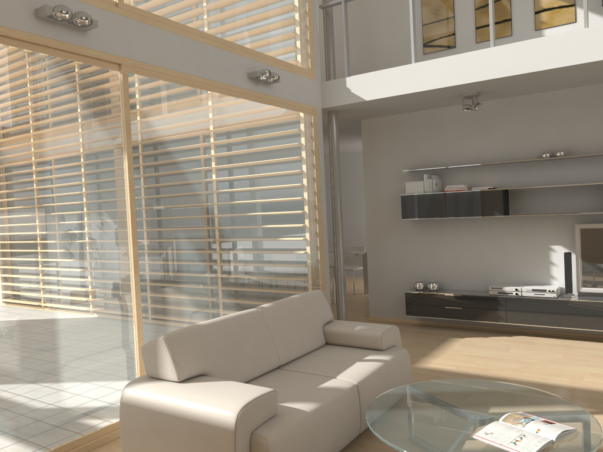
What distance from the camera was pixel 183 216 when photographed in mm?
4233

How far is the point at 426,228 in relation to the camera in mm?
6596

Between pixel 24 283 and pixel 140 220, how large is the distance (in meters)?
0.94

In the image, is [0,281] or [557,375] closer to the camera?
[0,281]

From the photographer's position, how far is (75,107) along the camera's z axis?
3.48 meters

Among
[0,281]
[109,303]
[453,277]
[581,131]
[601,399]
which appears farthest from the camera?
[453,277]

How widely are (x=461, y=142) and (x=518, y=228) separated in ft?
3.97

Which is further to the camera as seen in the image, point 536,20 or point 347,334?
point 536,20

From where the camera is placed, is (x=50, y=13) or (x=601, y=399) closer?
(x=50, y=13)

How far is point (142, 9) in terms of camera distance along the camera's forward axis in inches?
155

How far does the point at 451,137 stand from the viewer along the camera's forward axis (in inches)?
250

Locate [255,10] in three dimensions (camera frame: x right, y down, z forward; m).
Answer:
(-0.45, -2.10, 5.08)

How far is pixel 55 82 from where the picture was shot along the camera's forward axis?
3.36 m

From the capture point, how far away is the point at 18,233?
3146 millimetres

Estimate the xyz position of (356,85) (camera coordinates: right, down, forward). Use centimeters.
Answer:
(61, -156, 581)

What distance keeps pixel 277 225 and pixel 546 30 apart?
365cm

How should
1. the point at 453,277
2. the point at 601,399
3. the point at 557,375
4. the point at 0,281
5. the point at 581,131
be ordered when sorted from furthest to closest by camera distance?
the point at 453,277 > the point at 581,131 > the point at 557,375 > the point at 601,399 > the point at 0,281

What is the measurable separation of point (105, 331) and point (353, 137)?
5995 mm

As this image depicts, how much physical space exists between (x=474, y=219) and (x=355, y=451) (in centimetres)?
375

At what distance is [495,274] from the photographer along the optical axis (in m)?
6.15

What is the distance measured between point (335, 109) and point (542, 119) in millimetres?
2306

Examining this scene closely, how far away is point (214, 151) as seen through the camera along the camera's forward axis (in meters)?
4.55

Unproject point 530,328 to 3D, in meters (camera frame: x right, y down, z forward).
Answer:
(2.62, 1.17, 5.97)
